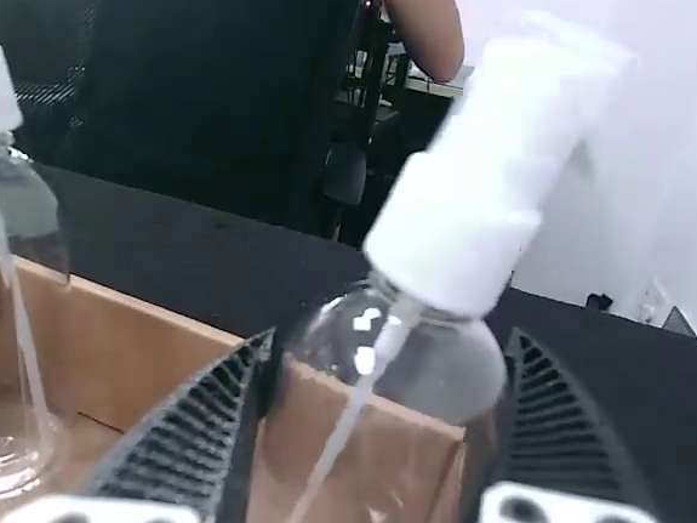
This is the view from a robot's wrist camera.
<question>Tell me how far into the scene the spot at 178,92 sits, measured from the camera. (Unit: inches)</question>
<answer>23.0</answer>
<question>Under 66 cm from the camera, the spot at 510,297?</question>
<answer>Yes</answer>
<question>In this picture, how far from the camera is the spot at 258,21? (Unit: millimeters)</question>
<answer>537</answer>
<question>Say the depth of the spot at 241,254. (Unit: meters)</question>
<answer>0.299</answer>
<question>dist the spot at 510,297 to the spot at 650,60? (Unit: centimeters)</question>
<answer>109.1</answer>
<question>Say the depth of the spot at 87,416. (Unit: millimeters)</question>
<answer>188</answer>
